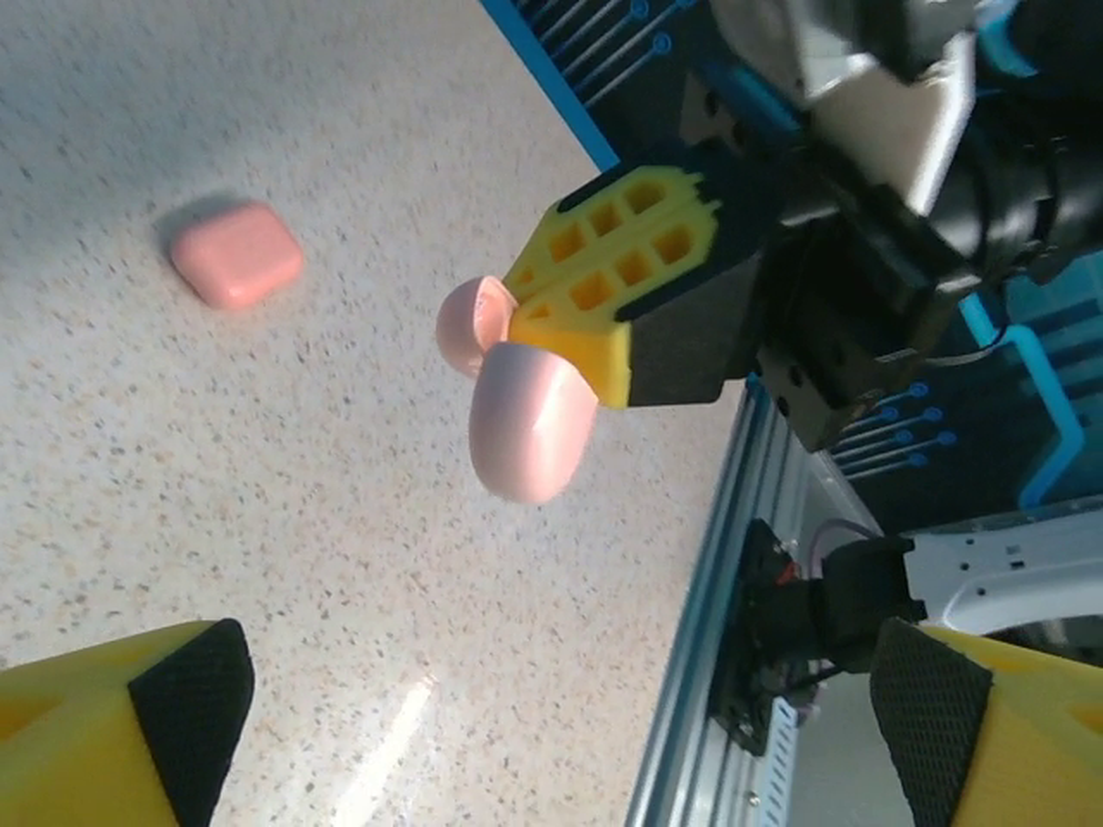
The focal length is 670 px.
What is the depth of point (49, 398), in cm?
26.0
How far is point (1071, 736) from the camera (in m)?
0.064
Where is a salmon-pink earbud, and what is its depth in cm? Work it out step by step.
Position in the image: (535, 405)
Opposite edges: (503, 497), (551, 353)
Span in pixels = √((551 − 503)² + (497 − 353)²) = 152 px
Real span ≈ 3.4 cm
Distance from the camera = focal length × real span / span in pixels = 670 × 3.4 / 152 = 15.0 cm
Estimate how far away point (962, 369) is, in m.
0.703
